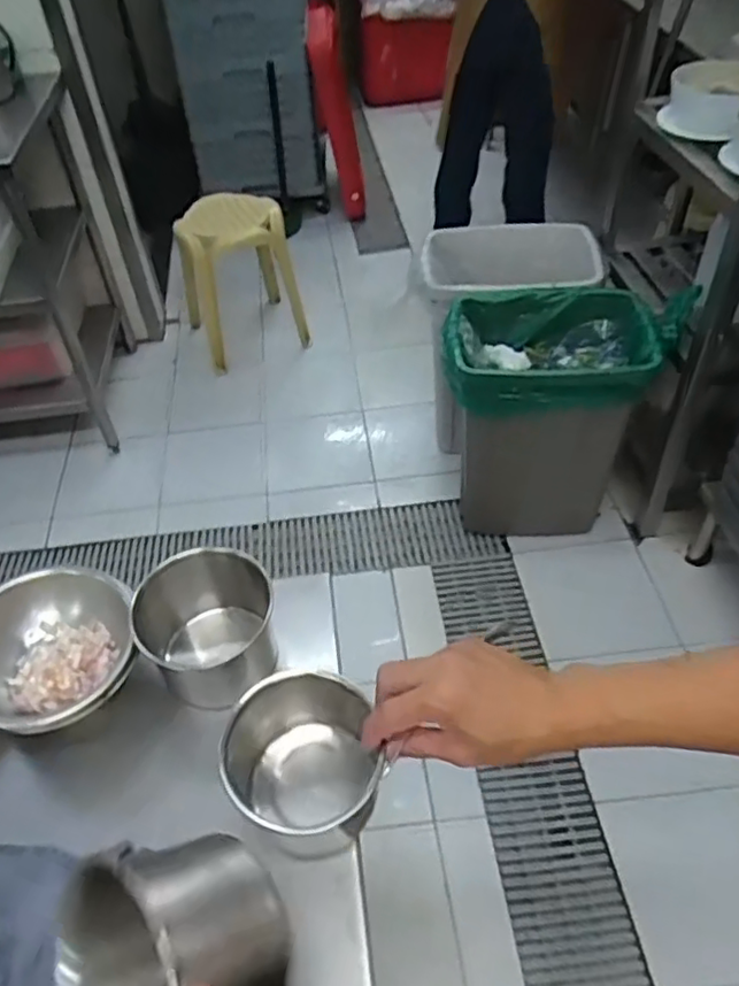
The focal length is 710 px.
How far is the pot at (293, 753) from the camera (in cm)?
54.6
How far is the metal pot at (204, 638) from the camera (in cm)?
64.1
